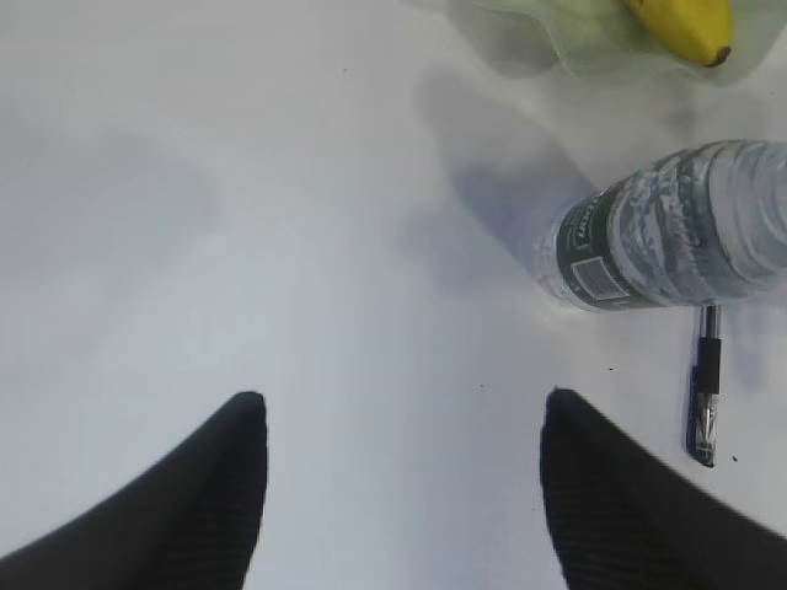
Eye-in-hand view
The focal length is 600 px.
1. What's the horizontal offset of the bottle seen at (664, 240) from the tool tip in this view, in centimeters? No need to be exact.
9 centimeters right.
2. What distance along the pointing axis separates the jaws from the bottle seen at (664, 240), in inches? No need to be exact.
That'd be 4 inches.
